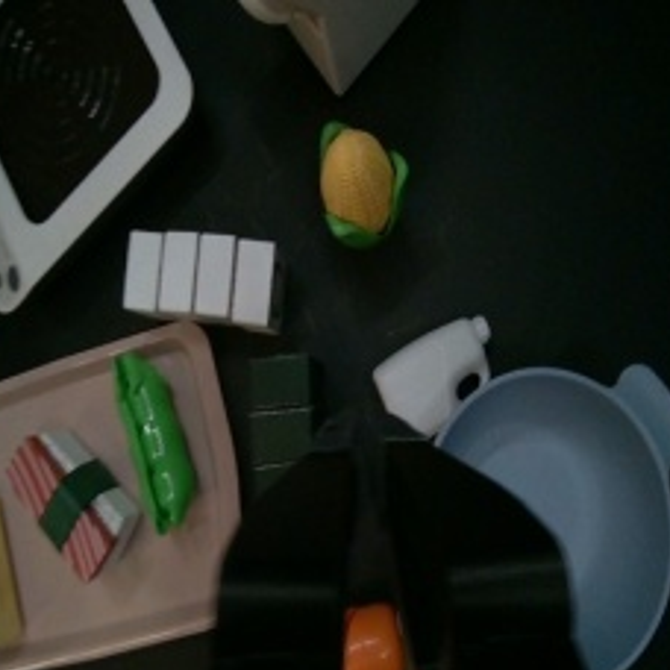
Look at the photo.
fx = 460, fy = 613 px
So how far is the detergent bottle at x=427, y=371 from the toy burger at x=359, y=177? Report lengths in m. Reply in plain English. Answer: ~0.089 meters
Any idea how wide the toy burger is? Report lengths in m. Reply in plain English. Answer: I'd estimate 0.043 meters.
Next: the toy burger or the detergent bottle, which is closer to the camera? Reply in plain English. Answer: Should be the toy burger.
